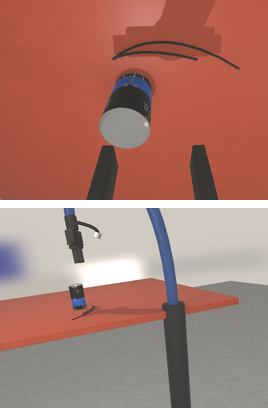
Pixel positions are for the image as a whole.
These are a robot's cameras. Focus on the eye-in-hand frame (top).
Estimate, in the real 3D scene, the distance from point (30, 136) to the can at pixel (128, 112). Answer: 34.9 centimeters
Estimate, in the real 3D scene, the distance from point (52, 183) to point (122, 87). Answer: 45.5 centimeters
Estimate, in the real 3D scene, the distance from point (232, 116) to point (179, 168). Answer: 18.3 centimeters
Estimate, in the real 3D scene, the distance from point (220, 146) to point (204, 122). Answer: 8.5 centimeters
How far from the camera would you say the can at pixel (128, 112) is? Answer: 22.7 centimeters
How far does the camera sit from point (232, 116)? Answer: 35.6 centimeters
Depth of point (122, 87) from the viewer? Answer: 28.1 centimeters
